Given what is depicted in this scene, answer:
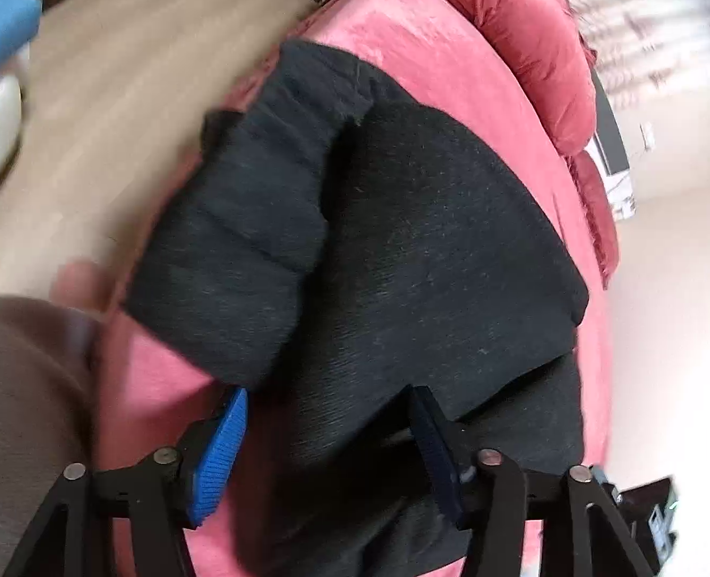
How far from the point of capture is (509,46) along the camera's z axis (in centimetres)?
73.8

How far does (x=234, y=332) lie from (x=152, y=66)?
2.858 ft

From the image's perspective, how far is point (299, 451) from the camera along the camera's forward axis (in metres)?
0.10

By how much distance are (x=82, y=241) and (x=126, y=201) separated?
0.389ft

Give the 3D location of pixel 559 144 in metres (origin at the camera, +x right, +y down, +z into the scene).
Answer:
(0.780, -0.543, 0.984)

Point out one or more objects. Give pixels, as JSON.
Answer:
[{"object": "garment", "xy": [384, 263]}]

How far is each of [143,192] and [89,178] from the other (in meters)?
0.12

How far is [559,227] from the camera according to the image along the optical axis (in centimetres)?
58.2

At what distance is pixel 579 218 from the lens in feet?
3.33

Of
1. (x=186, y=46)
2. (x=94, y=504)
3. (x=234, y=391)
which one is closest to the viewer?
(x=94, y=504)

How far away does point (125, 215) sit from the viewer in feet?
1.65

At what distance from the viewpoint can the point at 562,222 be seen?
0.61 m

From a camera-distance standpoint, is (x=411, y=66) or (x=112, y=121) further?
(x=112, y=121)

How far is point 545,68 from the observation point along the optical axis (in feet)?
2.49

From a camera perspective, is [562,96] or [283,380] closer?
[283,380]

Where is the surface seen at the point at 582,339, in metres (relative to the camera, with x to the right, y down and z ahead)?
(0.479, 0.100, 0.564)

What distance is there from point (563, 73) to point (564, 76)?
12mm

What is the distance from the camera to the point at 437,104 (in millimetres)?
309
